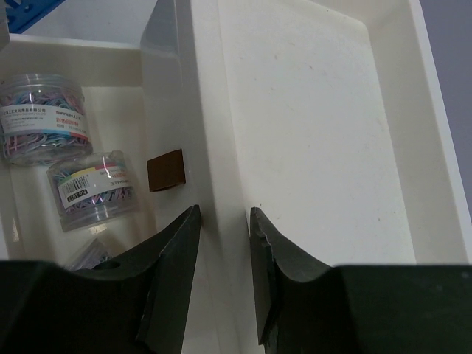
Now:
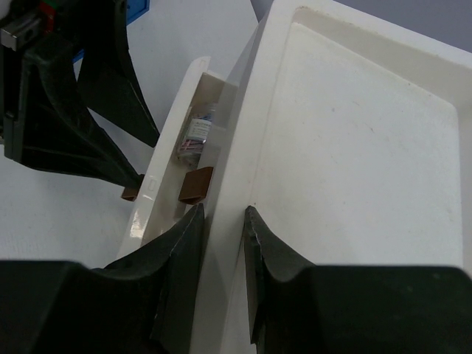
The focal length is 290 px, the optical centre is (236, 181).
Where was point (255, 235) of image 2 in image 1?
on the gripper
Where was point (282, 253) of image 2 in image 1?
on the gripper
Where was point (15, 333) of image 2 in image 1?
on the gripper
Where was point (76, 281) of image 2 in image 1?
on the gripper
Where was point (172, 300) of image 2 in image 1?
on the gripper
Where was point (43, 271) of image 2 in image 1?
on the gripper
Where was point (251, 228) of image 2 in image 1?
on the gripper
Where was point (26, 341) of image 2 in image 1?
on the gripper
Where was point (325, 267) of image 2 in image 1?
on the gripper
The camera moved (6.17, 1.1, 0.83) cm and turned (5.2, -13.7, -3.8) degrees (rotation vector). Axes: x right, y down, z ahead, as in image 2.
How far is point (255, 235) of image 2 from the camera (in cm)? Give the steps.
Match in image 1: it moves with the camera, so can't triangulate
Depth by eye ≈ 10.3 cm
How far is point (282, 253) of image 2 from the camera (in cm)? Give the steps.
Match in image 1: it moves with the camera, so can't triangulate
Depth by eye ≈ 8.7 cm
